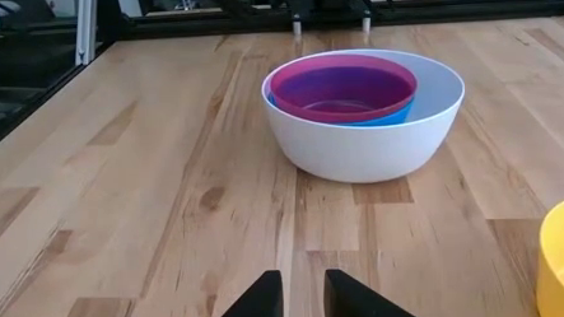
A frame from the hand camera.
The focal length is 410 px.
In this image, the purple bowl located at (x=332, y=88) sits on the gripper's right.
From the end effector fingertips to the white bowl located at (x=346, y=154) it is eight inches.
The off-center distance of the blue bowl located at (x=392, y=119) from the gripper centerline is three inches to the right.
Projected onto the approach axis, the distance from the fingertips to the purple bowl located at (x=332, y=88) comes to twelve inches.
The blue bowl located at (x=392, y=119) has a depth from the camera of twelve inches.
